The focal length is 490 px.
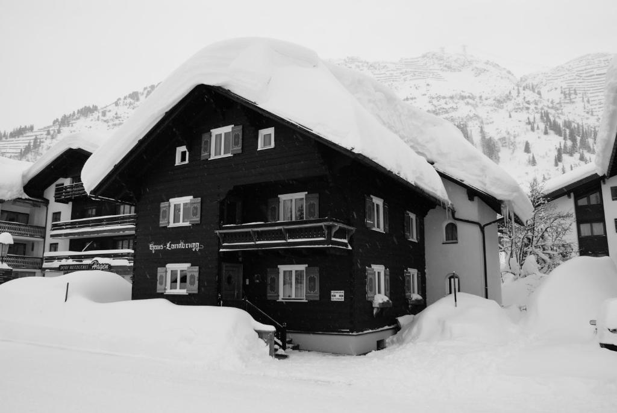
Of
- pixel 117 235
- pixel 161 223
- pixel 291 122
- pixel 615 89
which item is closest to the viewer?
pixel 615 89

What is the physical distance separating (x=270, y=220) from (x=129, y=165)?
6868mm

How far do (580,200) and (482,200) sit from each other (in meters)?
26.0

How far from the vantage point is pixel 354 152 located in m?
15.6

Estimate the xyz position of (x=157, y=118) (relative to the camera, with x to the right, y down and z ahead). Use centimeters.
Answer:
(-608, -354, 1978)

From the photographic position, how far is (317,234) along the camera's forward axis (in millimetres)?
16672

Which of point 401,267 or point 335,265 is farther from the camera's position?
point 401,267

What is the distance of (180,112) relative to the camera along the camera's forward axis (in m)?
20.0

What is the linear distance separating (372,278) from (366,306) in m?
1.20

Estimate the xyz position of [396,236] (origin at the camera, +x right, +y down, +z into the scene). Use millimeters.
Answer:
(3812, 1310, 21359)

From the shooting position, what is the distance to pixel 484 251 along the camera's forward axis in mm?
23766

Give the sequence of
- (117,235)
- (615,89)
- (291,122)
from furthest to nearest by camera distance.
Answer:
(117,235) → (291,122) → (615,89)

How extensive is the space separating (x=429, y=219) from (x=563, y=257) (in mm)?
19948

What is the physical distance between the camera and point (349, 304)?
56.9ft

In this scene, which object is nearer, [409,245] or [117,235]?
[409,245]

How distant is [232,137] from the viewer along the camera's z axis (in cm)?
1953

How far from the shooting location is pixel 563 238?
46.4 m

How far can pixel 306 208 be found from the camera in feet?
60.8

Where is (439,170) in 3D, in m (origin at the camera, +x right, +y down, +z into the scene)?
(6.51, -1.77, 24.41)

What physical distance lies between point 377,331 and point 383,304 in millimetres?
1114

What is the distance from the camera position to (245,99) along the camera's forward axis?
1786cm

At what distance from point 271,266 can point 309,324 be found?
2837 millimetres

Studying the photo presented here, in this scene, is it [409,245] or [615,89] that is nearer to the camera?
[615,89]
